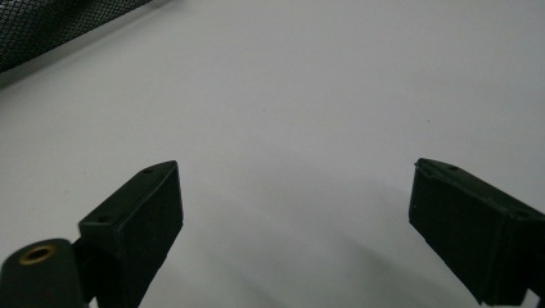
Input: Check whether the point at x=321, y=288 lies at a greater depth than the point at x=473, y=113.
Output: no
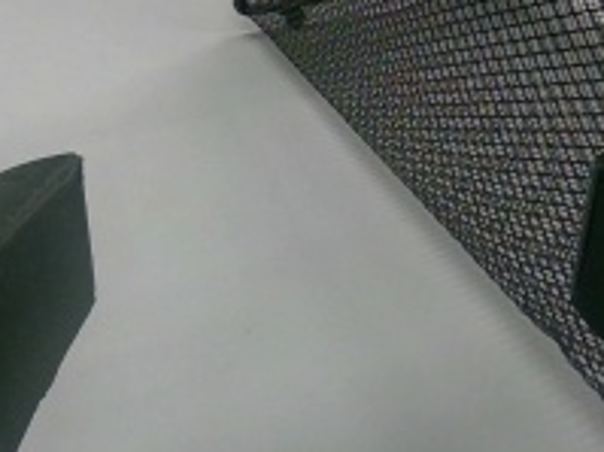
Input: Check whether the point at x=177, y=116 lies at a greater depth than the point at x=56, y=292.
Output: yes
